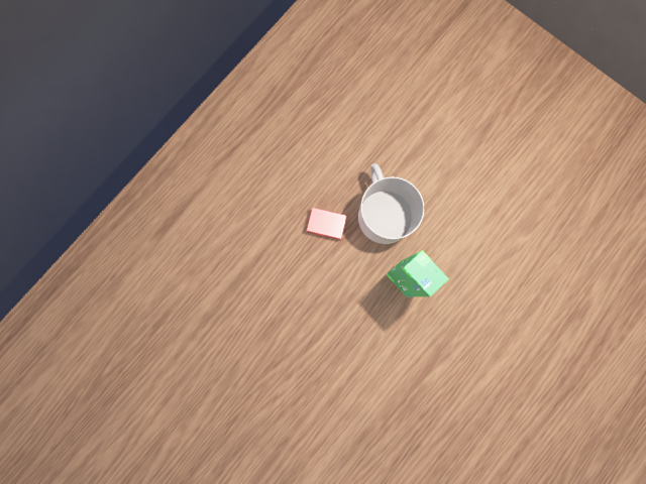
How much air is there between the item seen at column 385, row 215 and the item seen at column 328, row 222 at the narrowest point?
2 cm
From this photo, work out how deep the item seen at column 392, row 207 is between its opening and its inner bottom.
7 cm
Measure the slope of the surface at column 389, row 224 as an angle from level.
0°
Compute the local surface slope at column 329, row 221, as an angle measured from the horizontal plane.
0°
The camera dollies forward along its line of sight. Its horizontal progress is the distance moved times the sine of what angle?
8°
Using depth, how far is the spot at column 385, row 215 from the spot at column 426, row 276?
18 cm
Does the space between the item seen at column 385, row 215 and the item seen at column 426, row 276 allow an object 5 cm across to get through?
no
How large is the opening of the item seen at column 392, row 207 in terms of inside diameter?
9 cm
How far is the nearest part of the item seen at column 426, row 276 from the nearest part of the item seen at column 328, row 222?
9 cm
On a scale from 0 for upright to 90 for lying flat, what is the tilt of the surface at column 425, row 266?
90°
